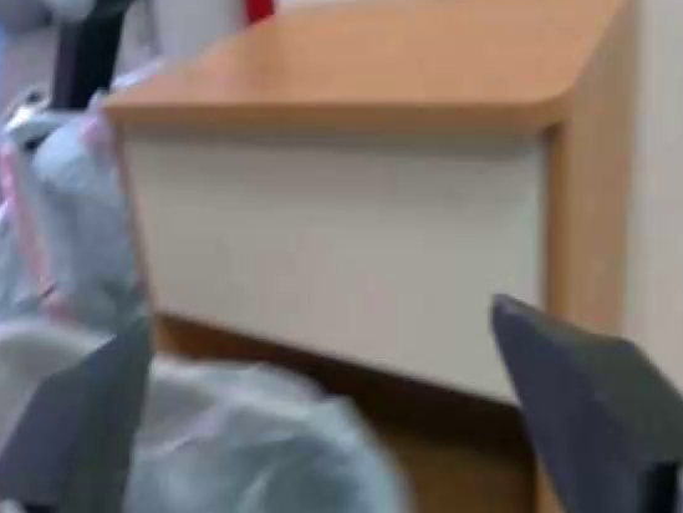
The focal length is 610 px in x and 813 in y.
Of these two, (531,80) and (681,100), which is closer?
(531,80)

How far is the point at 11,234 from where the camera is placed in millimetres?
858

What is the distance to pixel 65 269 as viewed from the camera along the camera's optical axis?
0.796 metres

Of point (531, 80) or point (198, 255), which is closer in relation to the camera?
point (531, 80)

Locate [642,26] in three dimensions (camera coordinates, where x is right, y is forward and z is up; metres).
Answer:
(0.303, 0.654, 0.175)

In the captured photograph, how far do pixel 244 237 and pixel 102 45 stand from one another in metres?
1.292

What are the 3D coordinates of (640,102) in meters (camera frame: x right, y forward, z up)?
(0.314, 0.680, 0.122)

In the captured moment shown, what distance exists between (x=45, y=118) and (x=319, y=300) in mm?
1387

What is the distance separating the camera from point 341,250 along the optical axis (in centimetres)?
48.0

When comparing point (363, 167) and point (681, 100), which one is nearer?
point (363, 167)

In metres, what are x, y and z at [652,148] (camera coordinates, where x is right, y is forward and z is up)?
(0.332, 0.690, 0.086)

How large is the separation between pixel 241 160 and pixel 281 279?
8.5 cm

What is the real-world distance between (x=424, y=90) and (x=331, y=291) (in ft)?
0.497

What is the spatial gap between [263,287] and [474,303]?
0.615ft

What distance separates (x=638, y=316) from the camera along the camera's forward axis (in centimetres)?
76.4

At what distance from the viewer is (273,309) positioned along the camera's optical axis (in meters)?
0.539

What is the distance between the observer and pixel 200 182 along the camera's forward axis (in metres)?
0.517

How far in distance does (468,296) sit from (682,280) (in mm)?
407

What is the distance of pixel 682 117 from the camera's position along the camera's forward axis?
0.667m

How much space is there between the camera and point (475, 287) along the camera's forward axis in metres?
0.437

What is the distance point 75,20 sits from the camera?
4.665ft
